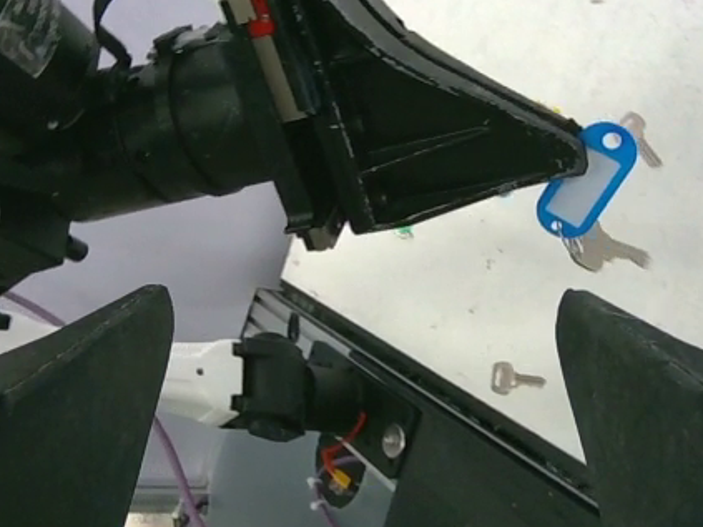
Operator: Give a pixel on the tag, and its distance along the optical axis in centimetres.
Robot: <592, 182>, 24 cm
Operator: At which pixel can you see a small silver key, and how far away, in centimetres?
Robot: <609, 251>, 47 cm
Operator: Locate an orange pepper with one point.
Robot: Not in this picture
